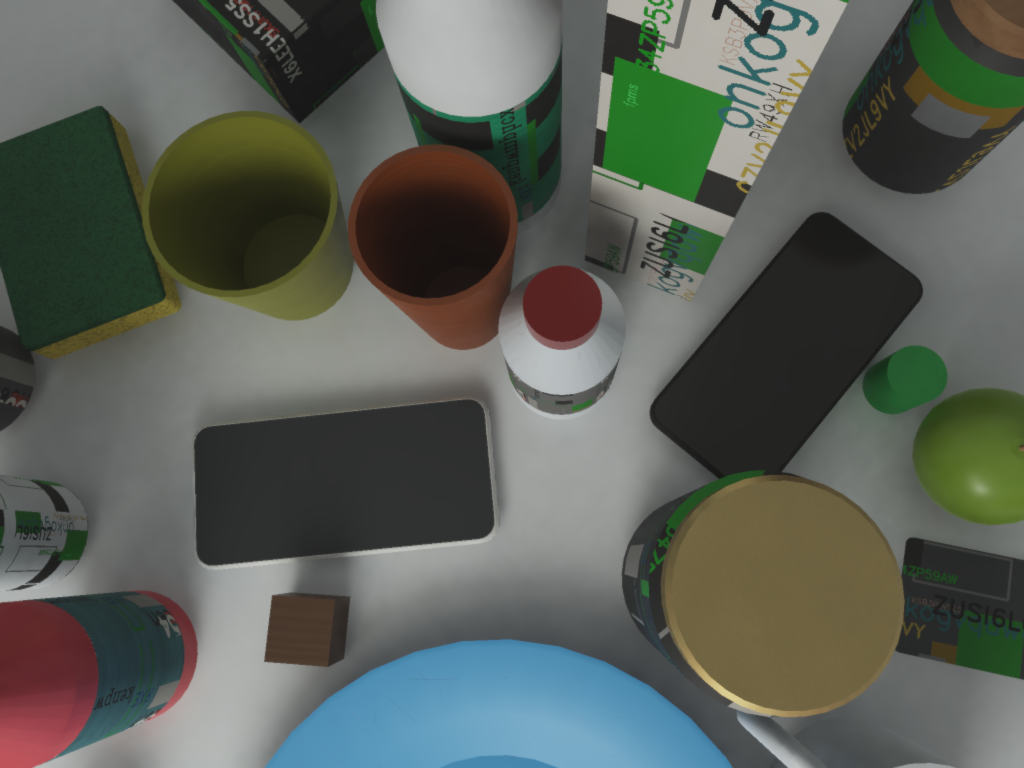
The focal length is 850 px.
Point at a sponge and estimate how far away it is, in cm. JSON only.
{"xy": [77, 236], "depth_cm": 43.2}
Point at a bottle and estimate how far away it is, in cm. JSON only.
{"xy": [562, 340], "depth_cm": 31.7}
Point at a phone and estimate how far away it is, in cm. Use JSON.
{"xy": [786, 350], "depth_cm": 41.8}
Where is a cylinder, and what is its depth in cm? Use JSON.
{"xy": [905, 380], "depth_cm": 38.8}
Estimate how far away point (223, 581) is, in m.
0.419
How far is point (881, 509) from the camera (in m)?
0.409
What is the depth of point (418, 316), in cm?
35.2
